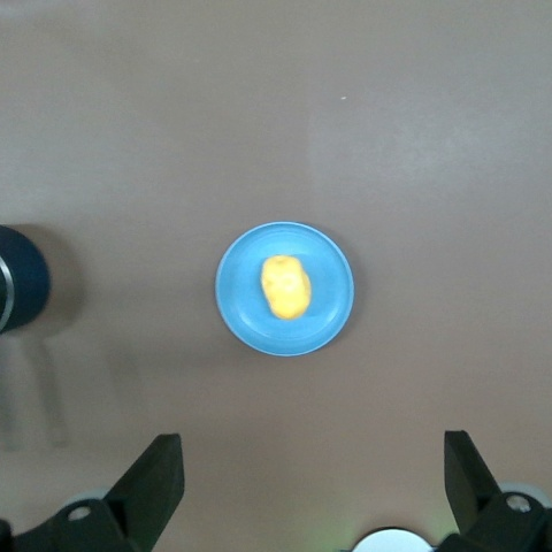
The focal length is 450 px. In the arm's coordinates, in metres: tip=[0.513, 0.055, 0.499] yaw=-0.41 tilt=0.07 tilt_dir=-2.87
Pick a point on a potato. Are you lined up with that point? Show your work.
Potato: at (283, 286)
Spot straight below the gripper: (349, 267)
Offset right in the picture: about -0.086 m
Offset up in the picture: about -0.020 m
Picture right, in the arm's axes = (cos(yaw), sin(yaw)) = (cos(-0.41), sin(-0.41)) = (0.917, -0.399)
Picture up, in the arm's axes = (-sin(yaw), cos(yaw)) = (0.399, 0.917)
Move = offset right * picture right + offset up * picture up = -0.086 * (0.917, -0.399) + (-0.020) * (0.399, 0.917) = (-0.087, 0.016) m
New position = tip + move = (0.513, 0.055) + (-0.087, 0.016) = (0.426, 0.071) m
Distance to move = sqrt((-0.087)^2 + 0.016^2) = 0.088 m
Lined up (within 0.02 m)? 0.088 >= 0.02, so no
